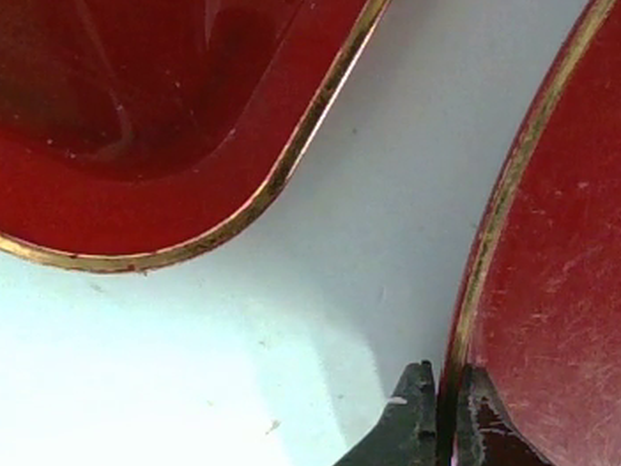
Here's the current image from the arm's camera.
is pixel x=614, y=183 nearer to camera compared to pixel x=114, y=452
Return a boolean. true
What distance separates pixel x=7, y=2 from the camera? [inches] about 5.0 inches
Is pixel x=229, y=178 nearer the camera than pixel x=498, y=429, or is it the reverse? pixel x=498, y=429
